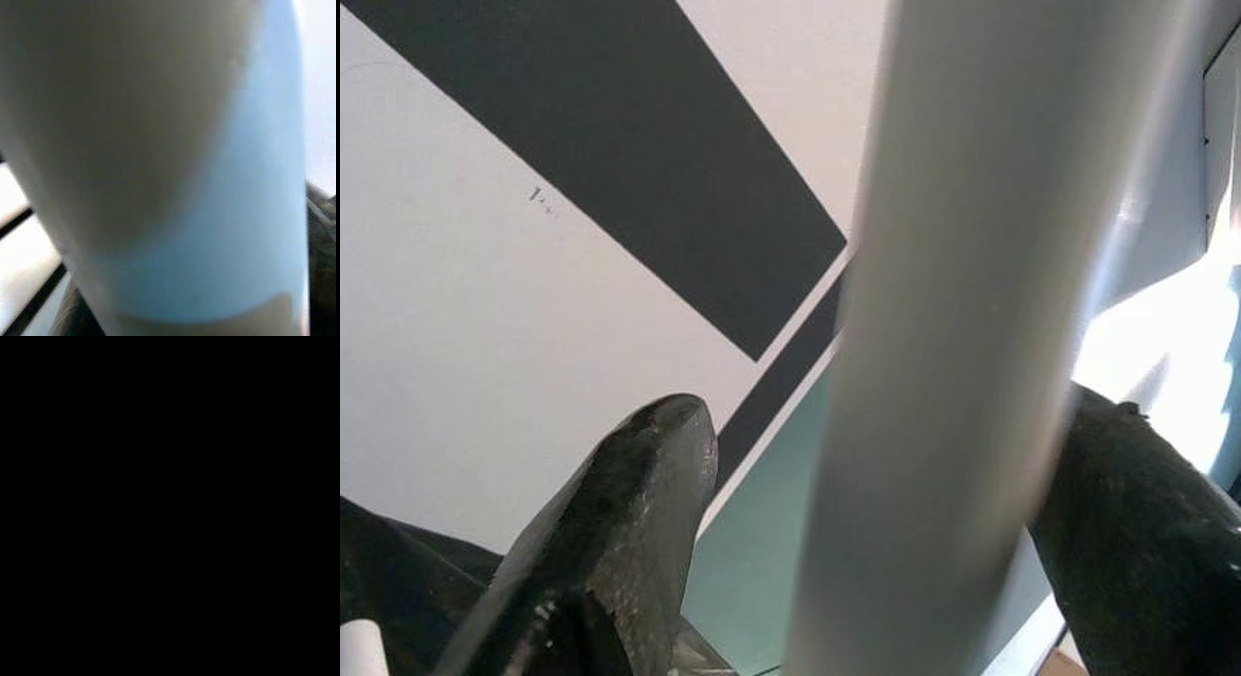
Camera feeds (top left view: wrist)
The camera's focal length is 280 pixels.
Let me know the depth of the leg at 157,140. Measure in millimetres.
60 mm

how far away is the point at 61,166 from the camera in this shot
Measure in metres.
0.062 m

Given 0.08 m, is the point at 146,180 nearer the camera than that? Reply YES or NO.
YES

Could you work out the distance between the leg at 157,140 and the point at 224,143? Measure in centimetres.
1.5 cm

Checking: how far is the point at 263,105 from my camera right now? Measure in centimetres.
6.6 cm

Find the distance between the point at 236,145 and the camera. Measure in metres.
0.064 m

